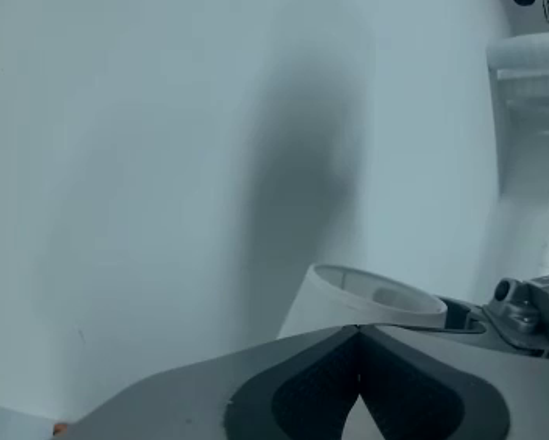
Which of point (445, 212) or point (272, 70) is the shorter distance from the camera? The closer one is point (272, 70).
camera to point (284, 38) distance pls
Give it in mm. Around 284 mm.
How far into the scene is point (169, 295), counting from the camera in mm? It's roughly 307 mm from the lens.
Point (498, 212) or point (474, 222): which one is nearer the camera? Point (474, 222), it seems.
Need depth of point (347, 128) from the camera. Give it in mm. The camera is 358 mm from point (347, 128).
